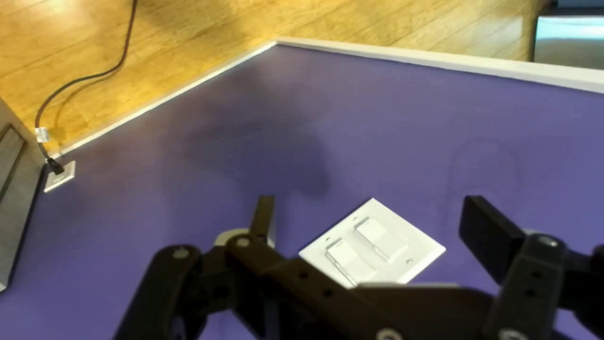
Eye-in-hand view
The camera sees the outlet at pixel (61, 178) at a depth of 0.981 metres.
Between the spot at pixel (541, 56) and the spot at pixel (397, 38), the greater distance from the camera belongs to the spot at pixel (541, 56).
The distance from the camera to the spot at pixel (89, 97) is 1.246 metres.
